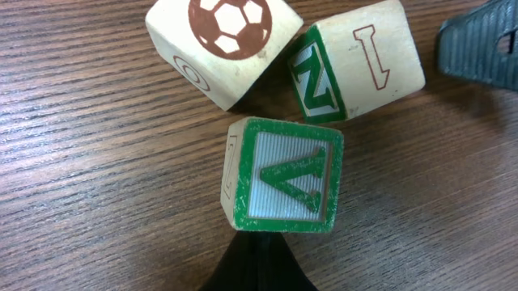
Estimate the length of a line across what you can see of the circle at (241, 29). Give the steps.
True size ≈ 2.1 cm
Opposite edges: (191, 29), (271, 29)
Size in the image = 271 - 191 = 80 px
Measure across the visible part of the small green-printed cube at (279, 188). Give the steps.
True size ≈ 3.0 cm
Opposite edges: (275, 230), (287, 122)
Size in the image = √((287 - 275)² + (230 - 122)²) = 109 px
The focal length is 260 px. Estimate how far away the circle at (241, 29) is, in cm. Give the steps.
Depth = focal length × true size / size in the image = 260 × 2.1 / 80 = 6.8 cm
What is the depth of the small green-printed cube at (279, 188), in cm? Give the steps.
Depth = focal length × true size / size in the image = 260 × 3.0 / 109 = 7.2 cm
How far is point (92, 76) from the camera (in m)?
0.088
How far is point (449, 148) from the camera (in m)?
0.123
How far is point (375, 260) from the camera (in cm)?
11.5
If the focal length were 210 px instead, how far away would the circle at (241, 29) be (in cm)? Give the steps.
Depth = focal length × true size / size in the image = 210 × 2.1 / 80 = 5.5 cm
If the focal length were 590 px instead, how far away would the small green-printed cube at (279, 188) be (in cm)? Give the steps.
Depth = focal length × true size / size in the image = 590 × 3.0 / 109 = 16.2 cm
